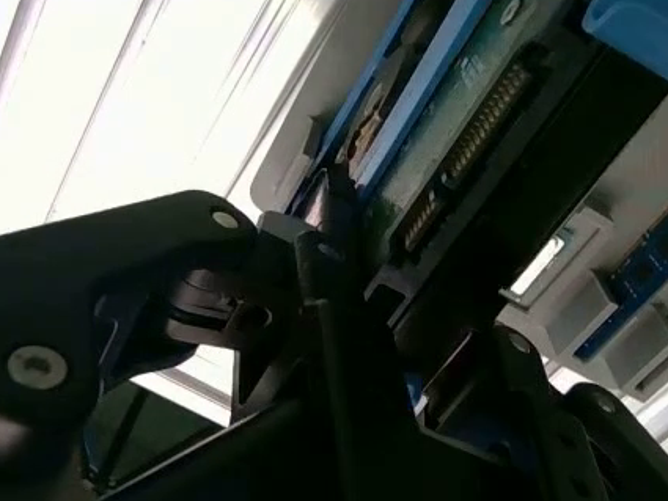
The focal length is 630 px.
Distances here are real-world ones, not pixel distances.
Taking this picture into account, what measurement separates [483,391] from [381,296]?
0.026 m

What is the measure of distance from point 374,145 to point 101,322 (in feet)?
0.300

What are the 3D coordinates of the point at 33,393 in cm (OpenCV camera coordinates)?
(-3.1, 1.5, 6.5)

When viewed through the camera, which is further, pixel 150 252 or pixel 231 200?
pixel 231 200

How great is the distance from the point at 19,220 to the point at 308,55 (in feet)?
0.508

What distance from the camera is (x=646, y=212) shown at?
0.255m

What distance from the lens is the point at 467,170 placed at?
11.1 cm

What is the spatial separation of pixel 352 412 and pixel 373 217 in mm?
69

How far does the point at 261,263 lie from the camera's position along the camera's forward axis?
4.42 inches

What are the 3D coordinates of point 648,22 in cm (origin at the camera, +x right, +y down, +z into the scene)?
(4.6, -3.3, 9.1)

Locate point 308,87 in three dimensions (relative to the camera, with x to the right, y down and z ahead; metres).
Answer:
(-0.010, -0.064, 0.246)

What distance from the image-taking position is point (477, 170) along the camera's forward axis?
11.0 cm

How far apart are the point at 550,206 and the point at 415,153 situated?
0.038 m

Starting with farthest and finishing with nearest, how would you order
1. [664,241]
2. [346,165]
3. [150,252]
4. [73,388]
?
[664,241], [346,165], [150,252], [73,388]

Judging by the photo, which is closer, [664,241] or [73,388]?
[73,388]

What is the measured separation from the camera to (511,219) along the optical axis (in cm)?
10.9

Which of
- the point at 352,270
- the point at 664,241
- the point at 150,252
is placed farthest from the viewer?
the point at 664,241

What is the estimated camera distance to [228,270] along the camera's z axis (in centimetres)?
10.7

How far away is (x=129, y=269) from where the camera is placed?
8.9 centimetres

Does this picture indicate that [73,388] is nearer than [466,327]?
Yes

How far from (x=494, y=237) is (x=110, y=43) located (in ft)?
0.645

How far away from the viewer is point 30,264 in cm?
8.1

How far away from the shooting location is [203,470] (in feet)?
0.225
